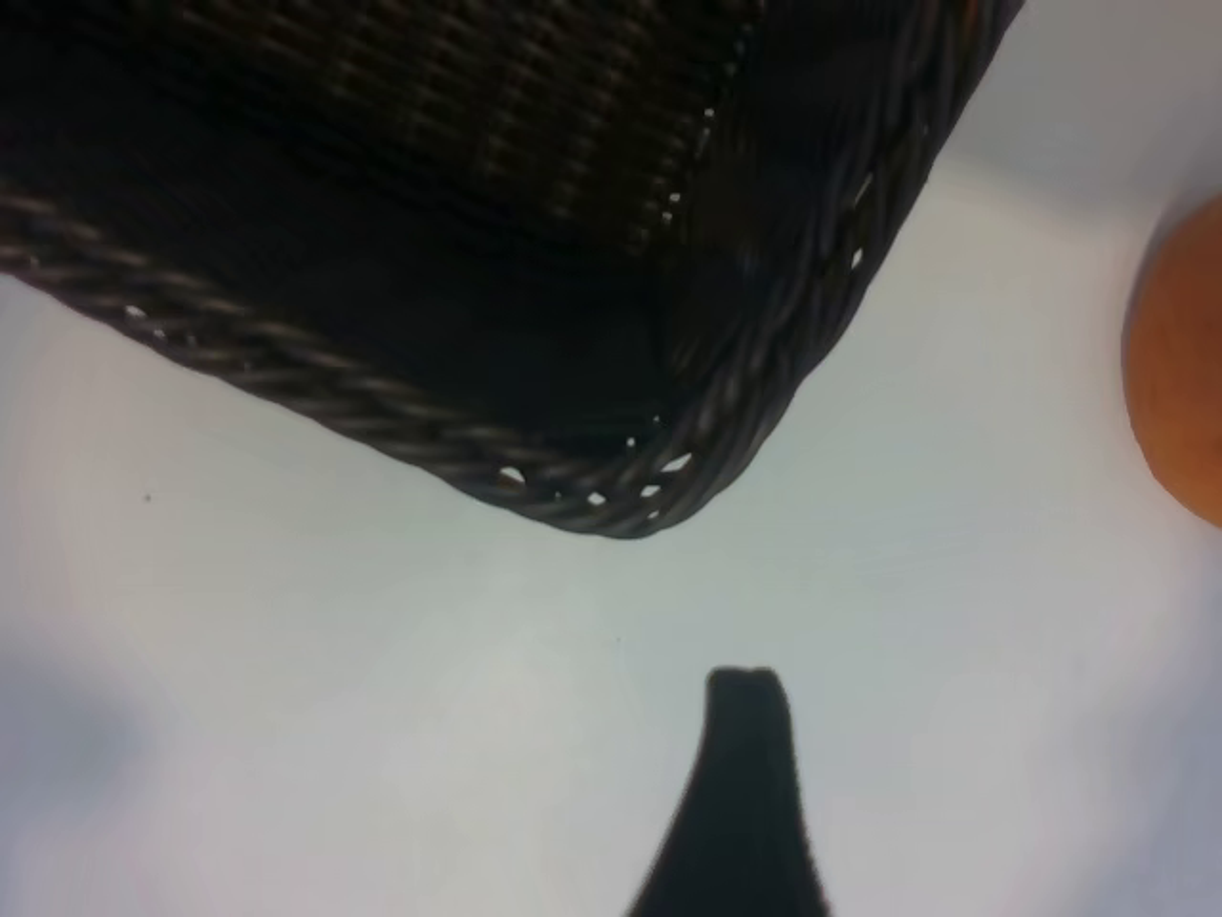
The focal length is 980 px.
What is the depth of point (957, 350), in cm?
22.5
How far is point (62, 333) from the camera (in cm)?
23.5
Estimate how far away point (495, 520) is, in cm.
23.1
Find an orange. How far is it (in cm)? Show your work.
Pixel: (1180, 373)
Edge pixels: (1171, 209), (1171, 493)
Size in the image = 493 - 209 = 284 px
Physical size ≈ 6.4 cm
Distance from the camera = focal length · physical size / size in the image = 980 · 6.4 / 284 = 22.1 cm
